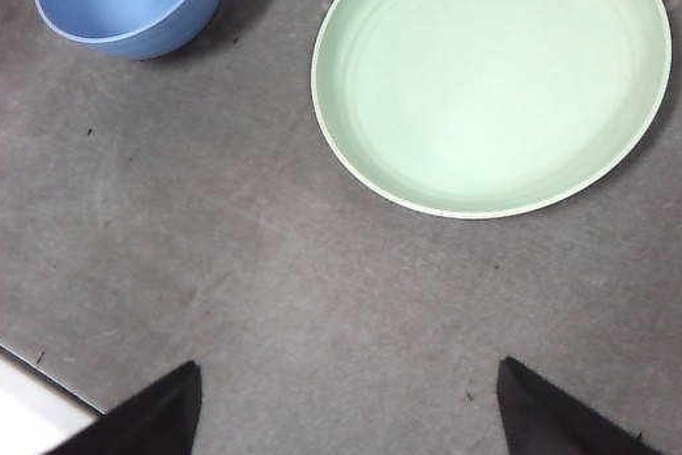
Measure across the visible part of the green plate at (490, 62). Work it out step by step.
Actual span: about 19.8 cm
Edges: (312, 71), (668, 71)
Span in the image = 668 - 312 = 356 px
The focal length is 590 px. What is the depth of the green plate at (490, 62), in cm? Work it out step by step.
Distance = focal length * actual span / span in the image = 590 * 19.8 / 356 = 32.8 cm
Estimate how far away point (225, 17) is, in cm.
42.5
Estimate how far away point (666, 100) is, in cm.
33.4
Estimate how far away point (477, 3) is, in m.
0.376
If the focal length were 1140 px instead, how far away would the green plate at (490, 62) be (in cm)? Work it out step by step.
Distance = focal length * actual span / span in the image = 1140 * 19.8 / 356 = 63.4 cm
